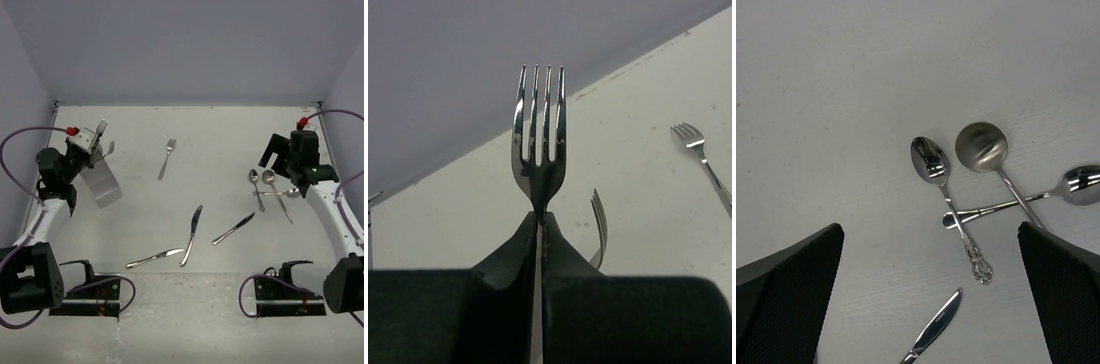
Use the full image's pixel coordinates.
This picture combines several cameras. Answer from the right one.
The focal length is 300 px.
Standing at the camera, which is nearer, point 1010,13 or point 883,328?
point 1010,13

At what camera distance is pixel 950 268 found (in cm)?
31.2

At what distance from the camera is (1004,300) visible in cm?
29.6

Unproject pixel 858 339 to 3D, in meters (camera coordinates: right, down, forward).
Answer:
(-0.069, 0.184, 0.347)

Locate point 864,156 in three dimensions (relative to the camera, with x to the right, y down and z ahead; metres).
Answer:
(-0.059, -0.028, 0.338)

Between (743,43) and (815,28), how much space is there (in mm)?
105

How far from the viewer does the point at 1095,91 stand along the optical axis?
26.6 centimetres

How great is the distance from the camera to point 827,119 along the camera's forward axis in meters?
0.35

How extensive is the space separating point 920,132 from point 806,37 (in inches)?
7.12

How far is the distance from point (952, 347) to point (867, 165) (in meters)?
0.22

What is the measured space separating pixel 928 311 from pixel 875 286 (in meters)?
0.07

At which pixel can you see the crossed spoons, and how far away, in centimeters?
(982, 147), 27.5 centimeters

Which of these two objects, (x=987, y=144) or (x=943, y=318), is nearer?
(x=987, y=144)

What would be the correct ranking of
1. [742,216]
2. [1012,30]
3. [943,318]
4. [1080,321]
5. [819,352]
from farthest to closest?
[742,216]
[819,352]
[943,318]
[1012,30]
[1080,321]

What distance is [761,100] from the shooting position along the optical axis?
0.38 metres

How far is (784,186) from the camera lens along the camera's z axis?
0.37 metres

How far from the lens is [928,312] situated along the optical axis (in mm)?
321

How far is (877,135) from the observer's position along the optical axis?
1.090 ft
